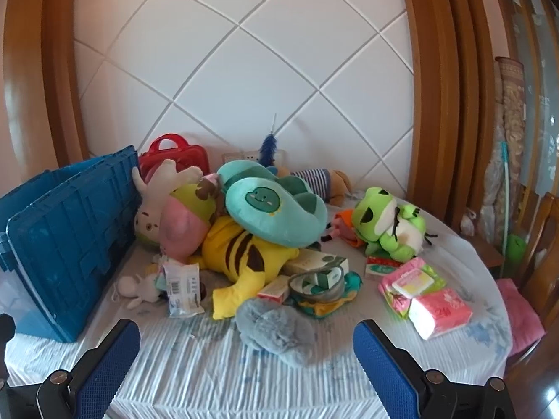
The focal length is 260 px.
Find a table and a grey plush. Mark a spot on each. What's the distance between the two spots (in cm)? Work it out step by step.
Table: pixel (252, 399), depth: about 35.7 cm
Grey plush: pixel (273, 330), depth: about 38.4 cm
Difference in the image plane: about 11.5 cm
Depth difference = 38.4 - 35.7 = 2.7 cm
Straight-line distance = sqrt(difference in the image plane^2 + depth difference^2) = sqrt(11.5^2 + 2.7^2) = 11.8 cm
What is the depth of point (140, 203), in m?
0.77
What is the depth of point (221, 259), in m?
0.57
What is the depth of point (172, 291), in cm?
50.1
